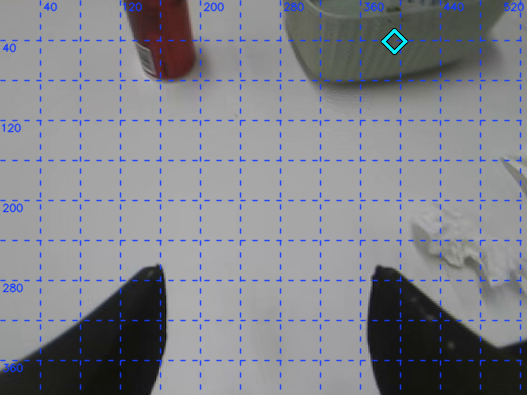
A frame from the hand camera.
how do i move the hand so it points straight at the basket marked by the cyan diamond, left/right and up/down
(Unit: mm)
113 millimeters right, then 48 millimeters up
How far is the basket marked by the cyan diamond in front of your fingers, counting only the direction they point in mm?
About 306 millimeters
